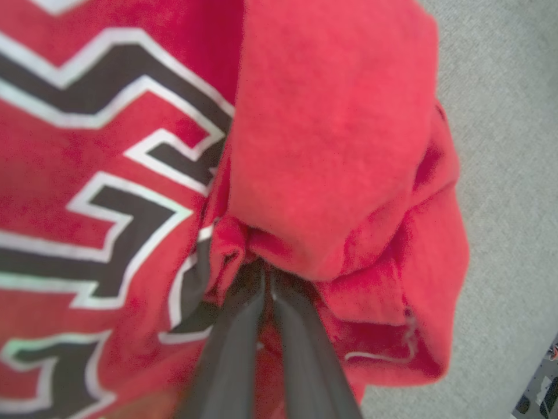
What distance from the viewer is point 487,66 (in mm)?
139

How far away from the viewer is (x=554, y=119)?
147 mm

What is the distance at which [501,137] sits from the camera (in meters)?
0.14

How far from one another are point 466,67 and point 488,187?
5.9cm

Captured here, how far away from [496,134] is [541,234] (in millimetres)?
56

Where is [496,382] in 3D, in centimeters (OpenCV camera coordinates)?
(10.4, 8.3, 13.5)

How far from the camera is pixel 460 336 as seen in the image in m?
0.13

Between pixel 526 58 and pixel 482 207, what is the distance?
8.7cm

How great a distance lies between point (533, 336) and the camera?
0.14m

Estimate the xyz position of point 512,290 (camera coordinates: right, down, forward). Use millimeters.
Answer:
(113, 39, 138)

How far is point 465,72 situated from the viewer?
0.14m

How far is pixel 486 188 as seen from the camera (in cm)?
13.5

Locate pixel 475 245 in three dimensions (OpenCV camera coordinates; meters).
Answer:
(0.091, 0.017, 0.133)

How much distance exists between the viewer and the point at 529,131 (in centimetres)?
14.2

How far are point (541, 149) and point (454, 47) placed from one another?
7.0 centimetres

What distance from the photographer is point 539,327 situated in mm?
141

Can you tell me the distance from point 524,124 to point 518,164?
0.02m
